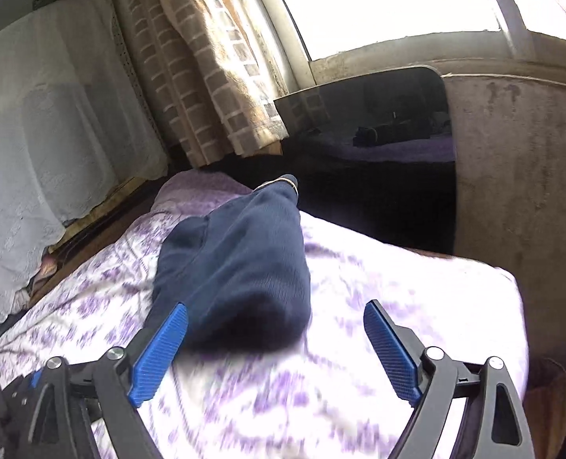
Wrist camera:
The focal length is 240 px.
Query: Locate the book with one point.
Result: not in frame
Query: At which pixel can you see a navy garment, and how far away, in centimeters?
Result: (235, 268), 21 cm
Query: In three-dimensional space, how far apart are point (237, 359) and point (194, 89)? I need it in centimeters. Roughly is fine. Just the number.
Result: 50
